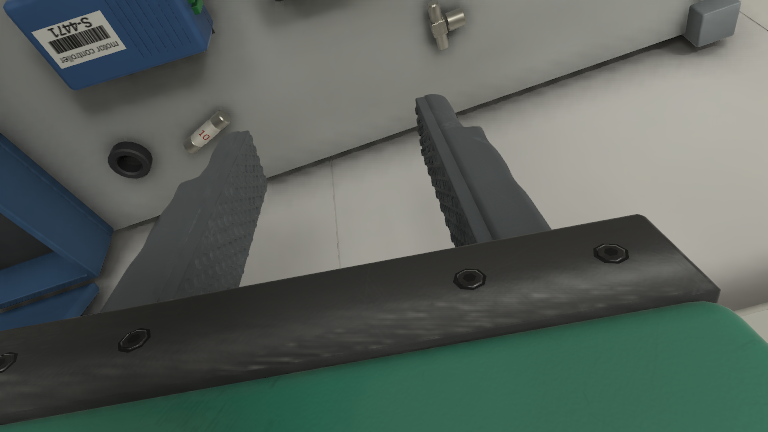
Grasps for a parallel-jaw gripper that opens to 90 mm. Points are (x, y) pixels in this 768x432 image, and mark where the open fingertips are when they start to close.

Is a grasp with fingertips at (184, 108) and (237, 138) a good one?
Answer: Yes

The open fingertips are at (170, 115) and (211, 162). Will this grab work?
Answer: Yes

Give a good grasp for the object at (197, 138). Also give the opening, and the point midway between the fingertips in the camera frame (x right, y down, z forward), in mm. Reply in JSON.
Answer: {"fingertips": [[190, 116], [223, 140]], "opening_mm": 36, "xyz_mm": [-162, -80, 440]}

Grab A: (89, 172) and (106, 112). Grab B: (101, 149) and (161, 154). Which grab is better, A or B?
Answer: B

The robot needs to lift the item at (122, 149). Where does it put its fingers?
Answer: [[98, 145], [163, 167]]

